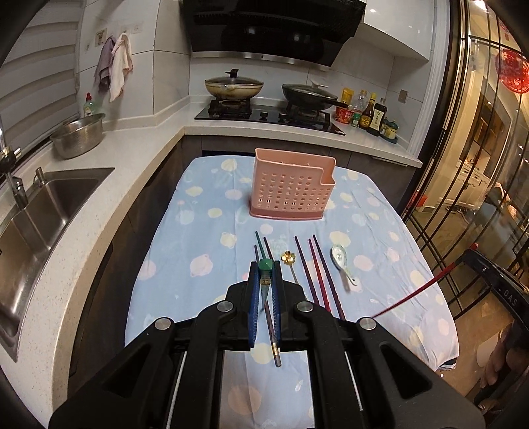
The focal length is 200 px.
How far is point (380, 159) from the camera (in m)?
0.933
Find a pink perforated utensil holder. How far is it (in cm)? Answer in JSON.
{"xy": [293, 185], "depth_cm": 42.1}
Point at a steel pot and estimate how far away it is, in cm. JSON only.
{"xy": [230, 87], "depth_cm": 82.9}
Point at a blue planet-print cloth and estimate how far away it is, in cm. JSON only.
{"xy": [201, 252], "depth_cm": 37.4}
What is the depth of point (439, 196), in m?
1.960
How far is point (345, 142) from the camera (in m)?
0.860
